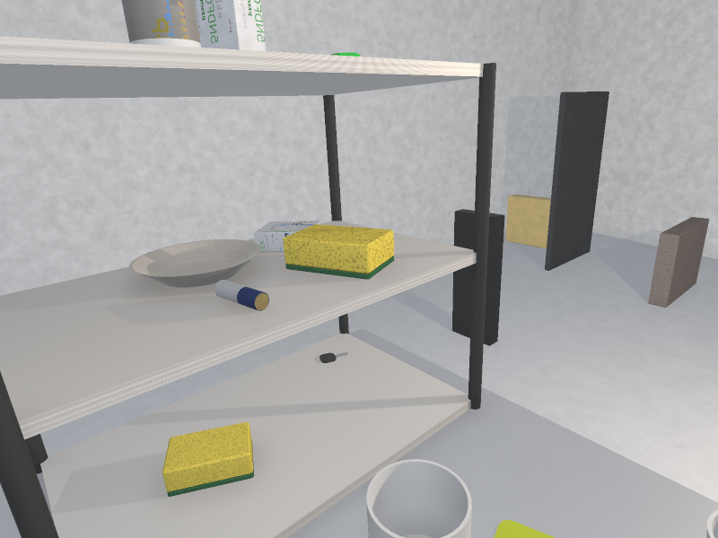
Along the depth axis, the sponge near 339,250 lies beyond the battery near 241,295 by 0.07 meters.
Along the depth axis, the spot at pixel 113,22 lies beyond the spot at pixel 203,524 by 1.77 meters.
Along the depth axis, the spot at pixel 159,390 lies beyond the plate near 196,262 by 1.25 meters.
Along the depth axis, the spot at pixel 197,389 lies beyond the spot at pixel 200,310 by 1.38 meters.
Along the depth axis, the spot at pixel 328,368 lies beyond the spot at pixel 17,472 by 0.46 meters.
